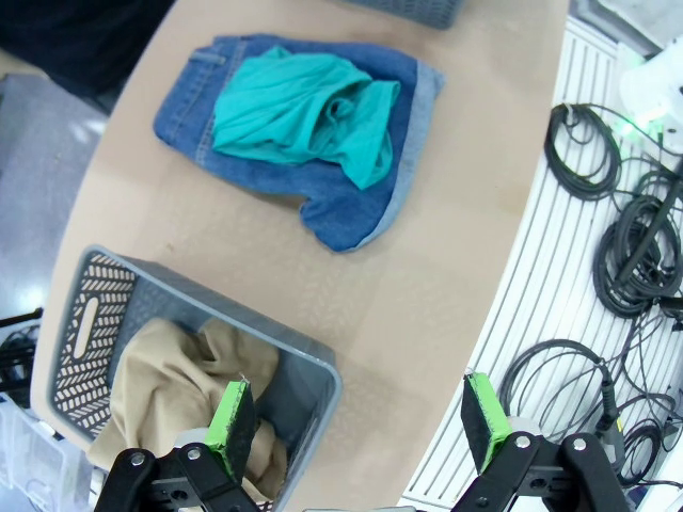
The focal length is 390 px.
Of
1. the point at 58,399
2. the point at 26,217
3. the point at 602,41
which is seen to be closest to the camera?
the point at 58,399

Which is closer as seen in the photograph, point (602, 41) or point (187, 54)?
point (187, 54)

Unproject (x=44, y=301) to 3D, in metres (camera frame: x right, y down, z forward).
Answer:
(-1.298, 0.191, 1.335)

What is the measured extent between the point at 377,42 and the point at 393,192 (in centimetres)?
22.3

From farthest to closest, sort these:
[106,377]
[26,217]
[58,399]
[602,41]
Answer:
[26,217] > [602,41] > [106,377] > [58,399]

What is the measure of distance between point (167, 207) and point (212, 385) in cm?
25.4

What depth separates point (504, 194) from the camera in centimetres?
46.2

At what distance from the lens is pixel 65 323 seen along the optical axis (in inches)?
13.77

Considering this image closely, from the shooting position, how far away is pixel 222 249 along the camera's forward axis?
18.51 inches

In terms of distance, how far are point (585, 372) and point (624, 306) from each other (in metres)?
0.141

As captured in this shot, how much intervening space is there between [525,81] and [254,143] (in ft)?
1.251

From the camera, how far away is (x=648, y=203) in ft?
1.849

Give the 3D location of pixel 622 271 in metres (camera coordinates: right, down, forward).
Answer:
(0.484, 0.024, 0.543)

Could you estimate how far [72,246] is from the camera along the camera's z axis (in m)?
0.479

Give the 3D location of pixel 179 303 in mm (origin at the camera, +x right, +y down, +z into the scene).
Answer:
(-206, 58, 464)

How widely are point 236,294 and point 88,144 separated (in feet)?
4.618

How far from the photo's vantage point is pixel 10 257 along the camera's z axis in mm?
1352

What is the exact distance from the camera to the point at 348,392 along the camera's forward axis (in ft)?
1.506

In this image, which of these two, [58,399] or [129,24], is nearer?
[58,399]

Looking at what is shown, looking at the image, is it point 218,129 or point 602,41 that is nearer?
point 218,129

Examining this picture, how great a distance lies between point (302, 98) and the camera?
40.3cm

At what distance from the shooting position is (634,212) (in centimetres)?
55.7

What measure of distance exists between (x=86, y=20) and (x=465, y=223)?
0.620 meters
